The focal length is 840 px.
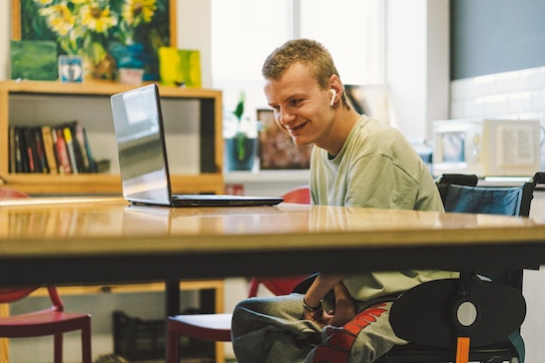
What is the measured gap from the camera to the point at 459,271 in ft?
5.85

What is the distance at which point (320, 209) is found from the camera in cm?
181

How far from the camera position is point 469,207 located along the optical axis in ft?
7.35

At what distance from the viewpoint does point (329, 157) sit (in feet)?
7.46

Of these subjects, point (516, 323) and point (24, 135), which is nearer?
point (516, 323)

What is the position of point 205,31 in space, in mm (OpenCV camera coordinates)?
(-359, -806, 4511)

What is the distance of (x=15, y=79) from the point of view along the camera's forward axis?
4.05 meters

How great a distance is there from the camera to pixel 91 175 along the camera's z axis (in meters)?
4.06

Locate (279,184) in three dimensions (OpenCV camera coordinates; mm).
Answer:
(37, 14, 4743)

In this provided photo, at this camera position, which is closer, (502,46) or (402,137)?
(402,137)

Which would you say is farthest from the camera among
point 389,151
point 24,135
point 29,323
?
point 24,135

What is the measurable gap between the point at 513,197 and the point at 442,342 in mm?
482

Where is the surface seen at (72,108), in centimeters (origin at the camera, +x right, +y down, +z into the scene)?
(-103, -38, 433)

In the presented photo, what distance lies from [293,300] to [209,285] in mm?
2258

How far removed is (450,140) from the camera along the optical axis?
402cm

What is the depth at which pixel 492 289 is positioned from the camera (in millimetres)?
1776

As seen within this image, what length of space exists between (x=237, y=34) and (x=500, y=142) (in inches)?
72.8

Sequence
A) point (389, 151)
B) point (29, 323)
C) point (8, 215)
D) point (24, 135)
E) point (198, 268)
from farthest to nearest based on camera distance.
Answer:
point (24, 135) → point (29, 323) → point (389, 151) → point (8, 215) → point (198, 268)

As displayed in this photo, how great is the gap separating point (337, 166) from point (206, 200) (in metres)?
0.38

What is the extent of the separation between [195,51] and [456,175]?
236 cm

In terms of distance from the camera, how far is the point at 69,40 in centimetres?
424

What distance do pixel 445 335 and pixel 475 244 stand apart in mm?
672
